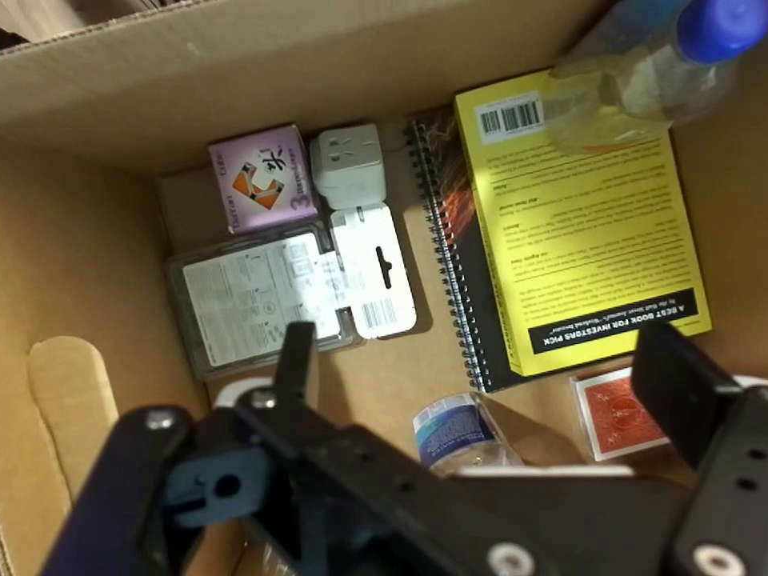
How wide should I open the fingers to get around the purple box at (264, 181) (centimetres)? No need to be exact. Digits only.
6

How far away from the viewer does the purple box at (264, 181) sit (centimetres)? No need to be exact. Digits only.
39

How far away does the flat yellow paper book at (574, 225) sit from the point where this was shot (centimetres)? No need to be exact. Digits only.
41

